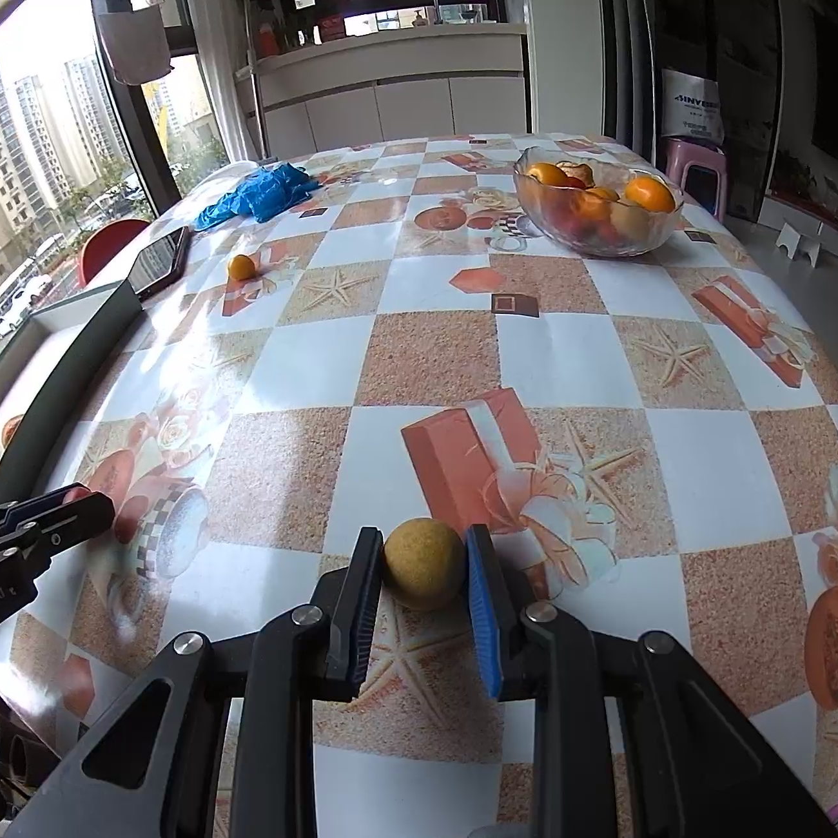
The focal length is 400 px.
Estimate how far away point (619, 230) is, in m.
0.196
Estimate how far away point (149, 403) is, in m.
0.195
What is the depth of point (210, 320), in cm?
23.6
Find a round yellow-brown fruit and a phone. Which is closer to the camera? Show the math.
Round yellow-brown fruit: at (425, 554), depth ≈ 10.7 cm
Phone: at (160, 263), depth ≈ 31.8 cm
Comparison: 10.7 < 31.8
Answer: round yellow-brown fruit
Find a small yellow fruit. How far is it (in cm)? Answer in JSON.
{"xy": [242, 269], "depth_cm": 25.3}
